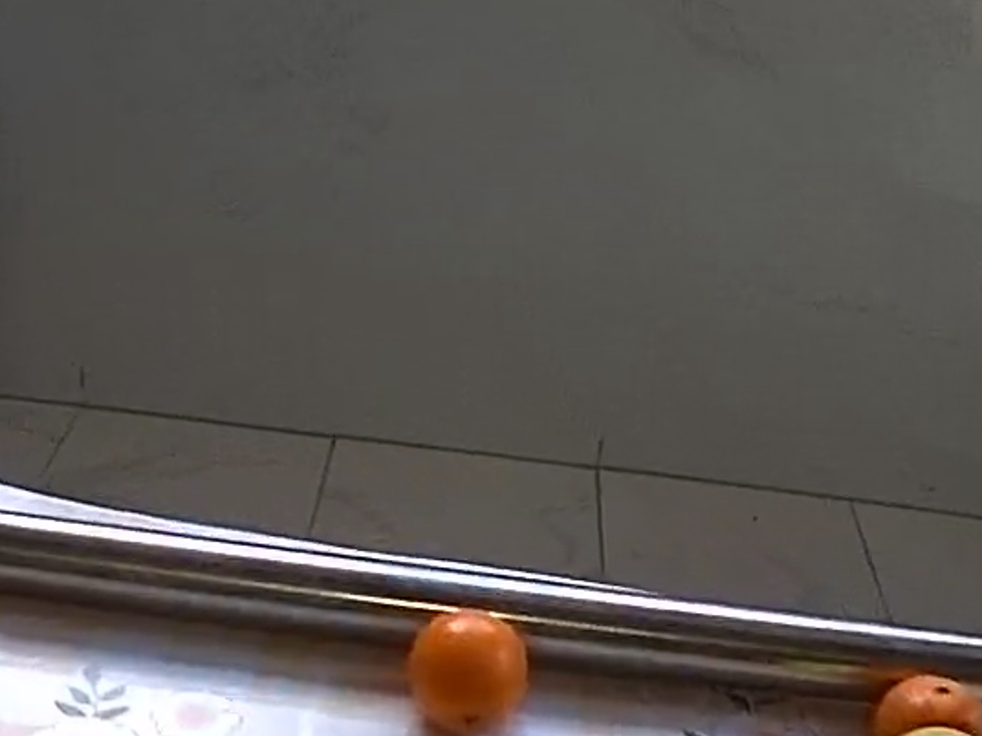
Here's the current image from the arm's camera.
How far should the jaws open to grab the orange near (468, 658)?
[a] 0.5 inches
[b] 1.4 inches
[c] 0.3 inches
[d] 0.8 inches
Answer:
b
Give the depth of the orange near (468, 658) relative to the camera.
[a] 9.3 inches
[b] 3.1 inches
[c] 16.2 inches
[d] 5.3 inches
Answer:
c
